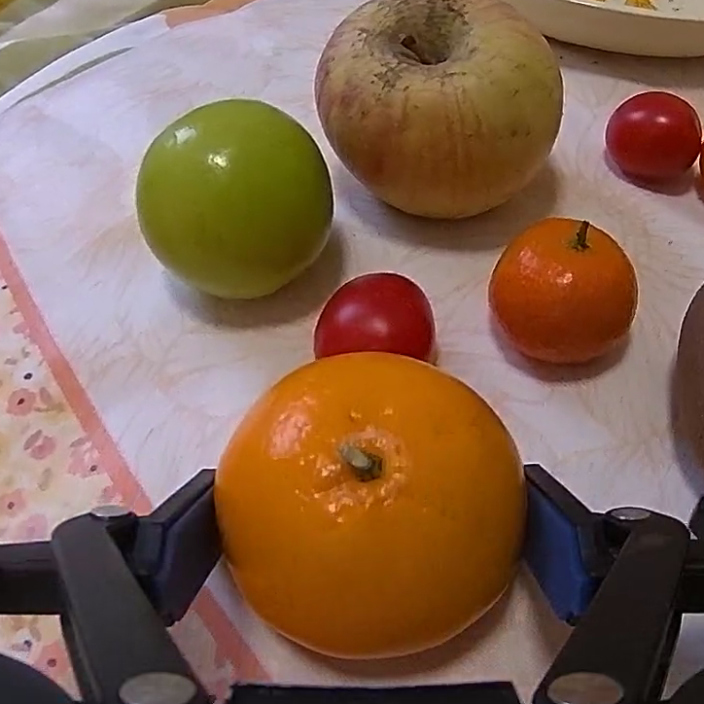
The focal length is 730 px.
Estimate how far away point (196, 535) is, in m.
0.121
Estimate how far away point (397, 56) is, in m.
0.192
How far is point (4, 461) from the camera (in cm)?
18.0
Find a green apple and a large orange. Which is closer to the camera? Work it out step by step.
Green apple: pixel (235, 204), depth ≈ 18.3 cm
Large orange: pixel (370, 485), depth ≈ 12.0 cm
Depths: 12.0 < 18.3
Answer: large orange
